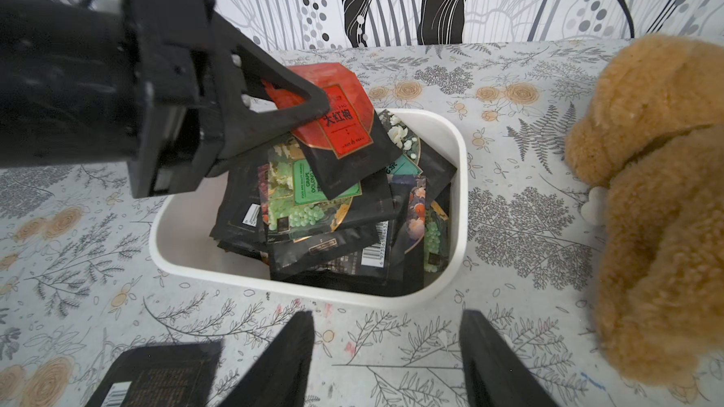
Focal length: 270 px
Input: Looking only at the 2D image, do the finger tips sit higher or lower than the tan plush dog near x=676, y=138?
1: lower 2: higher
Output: 1
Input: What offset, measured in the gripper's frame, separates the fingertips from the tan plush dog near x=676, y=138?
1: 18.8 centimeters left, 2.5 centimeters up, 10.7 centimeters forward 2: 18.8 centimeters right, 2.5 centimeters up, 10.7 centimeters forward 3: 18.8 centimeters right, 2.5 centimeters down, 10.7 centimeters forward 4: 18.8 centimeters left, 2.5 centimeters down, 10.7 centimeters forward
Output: 2
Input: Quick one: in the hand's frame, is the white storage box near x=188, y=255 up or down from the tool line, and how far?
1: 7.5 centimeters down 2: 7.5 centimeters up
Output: 1
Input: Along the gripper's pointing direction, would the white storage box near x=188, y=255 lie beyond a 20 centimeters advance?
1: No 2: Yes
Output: 1
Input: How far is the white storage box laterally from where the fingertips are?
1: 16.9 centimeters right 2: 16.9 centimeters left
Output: 2
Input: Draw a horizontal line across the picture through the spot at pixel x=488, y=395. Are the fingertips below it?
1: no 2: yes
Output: 1
